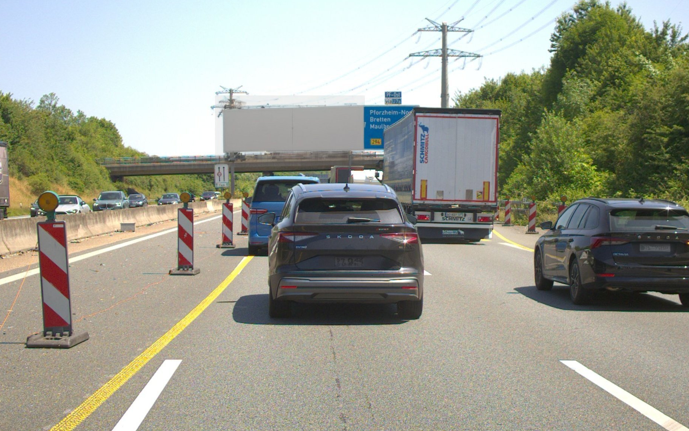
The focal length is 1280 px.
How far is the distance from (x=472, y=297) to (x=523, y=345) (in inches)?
228

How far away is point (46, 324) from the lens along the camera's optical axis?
14.4m

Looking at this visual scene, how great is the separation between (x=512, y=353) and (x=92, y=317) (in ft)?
18.2

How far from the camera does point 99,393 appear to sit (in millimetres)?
9655

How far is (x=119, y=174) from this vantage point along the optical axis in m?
12.6

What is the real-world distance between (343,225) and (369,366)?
3.09 m

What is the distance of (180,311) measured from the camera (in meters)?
16.1

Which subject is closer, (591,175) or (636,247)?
(636,247)

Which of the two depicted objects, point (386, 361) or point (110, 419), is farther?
point (386, 361)

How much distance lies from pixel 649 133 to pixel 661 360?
47.8 metres

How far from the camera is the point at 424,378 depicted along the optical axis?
34.7 feet

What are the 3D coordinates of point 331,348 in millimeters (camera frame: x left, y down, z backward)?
(123, 1279, -12414)

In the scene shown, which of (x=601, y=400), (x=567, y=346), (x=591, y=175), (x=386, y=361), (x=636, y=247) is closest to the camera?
(x=601, y=400)

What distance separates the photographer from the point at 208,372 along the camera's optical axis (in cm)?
1089

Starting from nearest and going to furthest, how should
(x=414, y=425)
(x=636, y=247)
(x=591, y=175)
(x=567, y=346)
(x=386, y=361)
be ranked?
(x=414, y=425) → (x=386, y=361) → (x=567, y=346) → (x=636, y=247) → (x=591, y=175)

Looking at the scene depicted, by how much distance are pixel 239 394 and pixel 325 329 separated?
4.52 meters

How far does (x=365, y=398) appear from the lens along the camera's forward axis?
371 inches

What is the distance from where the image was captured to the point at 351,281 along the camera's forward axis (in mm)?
14043

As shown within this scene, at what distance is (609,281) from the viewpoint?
15971mm

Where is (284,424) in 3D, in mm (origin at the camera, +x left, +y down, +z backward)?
(397, 1361, -8432)

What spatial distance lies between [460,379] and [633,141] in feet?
163

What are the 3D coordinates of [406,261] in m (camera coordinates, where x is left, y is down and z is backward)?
(-0.69, 0.51, -14.13)

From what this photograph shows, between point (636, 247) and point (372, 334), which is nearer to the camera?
point (372, 334)
